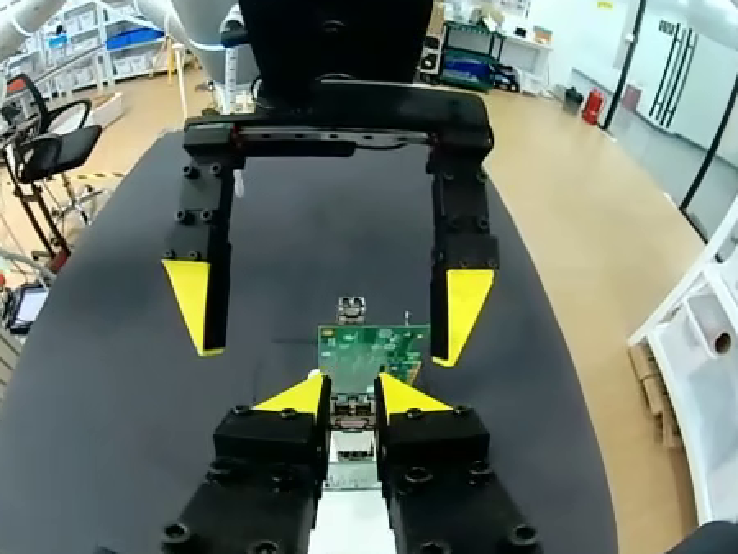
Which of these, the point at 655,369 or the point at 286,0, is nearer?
the point at 286,0

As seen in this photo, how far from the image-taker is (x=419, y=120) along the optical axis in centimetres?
12.8

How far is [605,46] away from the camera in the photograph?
271.1cm

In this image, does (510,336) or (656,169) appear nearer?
(510,336)

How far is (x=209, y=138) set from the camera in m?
0.126

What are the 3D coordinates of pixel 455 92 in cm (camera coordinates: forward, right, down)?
(12.8, 3.7, -7.7)

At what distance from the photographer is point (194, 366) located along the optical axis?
12.17 inches

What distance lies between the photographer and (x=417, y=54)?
0.110 m

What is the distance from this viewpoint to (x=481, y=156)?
13.2 centimetres

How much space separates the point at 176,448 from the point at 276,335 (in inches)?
6.16

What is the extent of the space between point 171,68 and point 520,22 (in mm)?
4099

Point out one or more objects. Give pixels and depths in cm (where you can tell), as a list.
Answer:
- small silver optical module [350,408]
- green card [374,353]: 20.8 cm

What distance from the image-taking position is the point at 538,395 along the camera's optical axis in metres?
0.313

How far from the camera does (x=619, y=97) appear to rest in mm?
2826

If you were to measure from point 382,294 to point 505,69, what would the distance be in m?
4.024

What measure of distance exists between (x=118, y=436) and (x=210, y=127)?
303 millimetres

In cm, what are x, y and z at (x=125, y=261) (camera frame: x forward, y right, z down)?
(38.7, -33.0, -1.6)

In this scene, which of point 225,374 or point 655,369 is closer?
point 225,374
